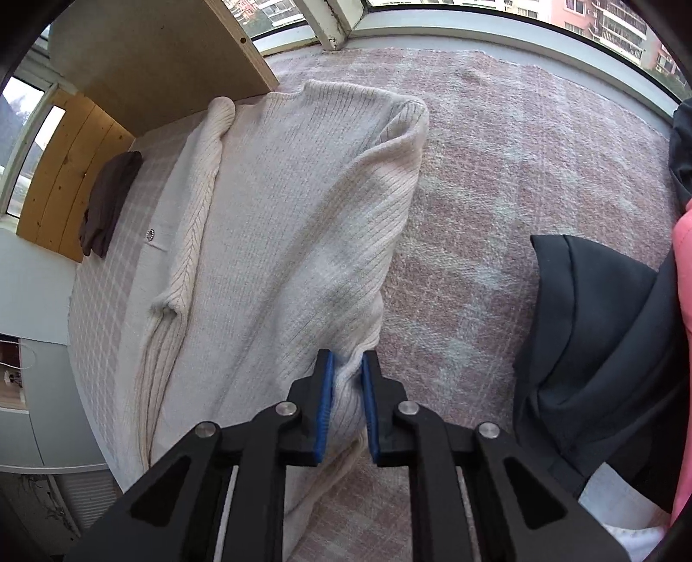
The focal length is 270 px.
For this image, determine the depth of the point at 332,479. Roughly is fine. 0.11m.
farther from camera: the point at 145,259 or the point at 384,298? The point at 145,259.
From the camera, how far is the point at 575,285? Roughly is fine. 0.08m.
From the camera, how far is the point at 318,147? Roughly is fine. 0.16m.
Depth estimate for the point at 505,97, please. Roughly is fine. 0.12m.
